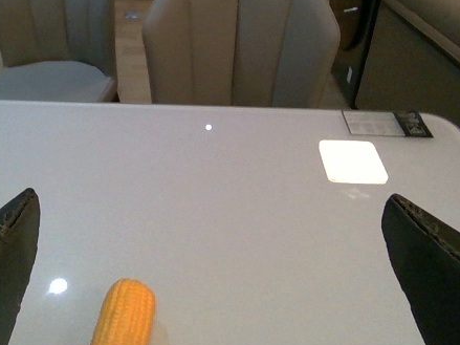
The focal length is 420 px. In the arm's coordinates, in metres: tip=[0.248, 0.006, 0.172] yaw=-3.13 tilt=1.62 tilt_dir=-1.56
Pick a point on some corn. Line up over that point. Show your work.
Corn: at (122, 321)
Going straight down, the gripper lands: below the picture
Gap right in the picture ≈ -0.066 m
Gap up in the picture ≈ 0.168 m
Picture right, in the arm's axes = (cos(yaw), sin(yaw)) = (cos(-3.13), sin(-3.13)) = (-1.000, -0.012)
Picture up, in the arm's axes = (-sin(yaw), cos(yaw)) = (0.012, -1.000)
Move = gap right * picture right + gap up * picture up = -0.066 * (-1.000, -0.012) + 0.168 * (0.012, -1.000) = (0.068, -0.167) m
New position = tip + move = (0.248, 0.006) + (0.068, -0.167) = (0.316, -0.161) m
Distance to move = sqrt(0.068^2 + (-0.167)^2) = 0.180 m
Lined up already (within 0.02 m)? 0.180 >= 0.02, so no
